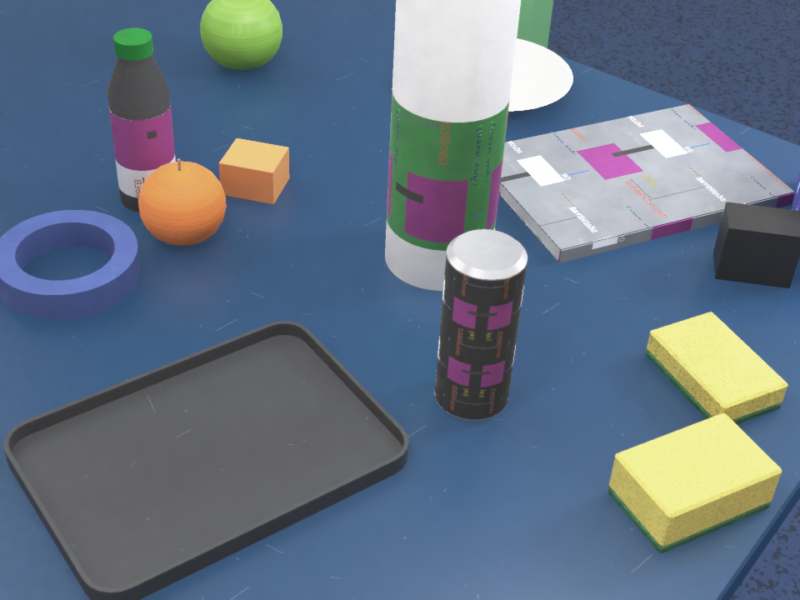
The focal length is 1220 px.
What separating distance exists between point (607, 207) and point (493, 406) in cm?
27.7

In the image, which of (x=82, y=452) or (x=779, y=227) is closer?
(x=82, y=452)

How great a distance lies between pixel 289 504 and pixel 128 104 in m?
0.371

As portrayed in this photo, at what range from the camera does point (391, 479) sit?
2.663 feet

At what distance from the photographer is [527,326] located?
3.088ft

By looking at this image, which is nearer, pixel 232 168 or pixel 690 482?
pixel 690 482

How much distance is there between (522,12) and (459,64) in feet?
5.278

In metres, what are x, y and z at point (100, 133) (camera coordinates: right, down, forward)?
(-0.279, -0.155, 1.131)

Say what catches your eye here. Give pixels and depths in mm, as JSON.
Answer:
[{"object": "sponge", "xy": [692, 482], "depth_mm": 771}, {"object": "can", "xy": [479, 323], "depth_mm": 797}]

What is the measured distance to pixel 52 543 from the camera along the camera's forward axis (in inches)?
29.84

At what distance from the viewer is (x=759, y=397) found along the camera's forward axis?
858 millimetres

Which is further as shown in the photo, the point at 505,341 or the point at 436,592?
the point at 505,341

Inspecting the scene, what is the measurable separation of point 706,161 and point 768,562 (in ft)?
2.139

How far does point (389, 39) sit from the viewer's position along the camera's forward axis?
4.271ft

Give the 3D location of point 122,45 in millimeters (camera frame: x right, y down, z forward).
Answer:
(-217, -199, 949)

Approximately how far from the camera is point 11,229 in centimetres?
96.9

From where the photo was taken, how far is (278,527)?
2.528 feet

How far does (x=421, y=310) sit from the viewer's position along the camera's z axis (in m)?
0.951
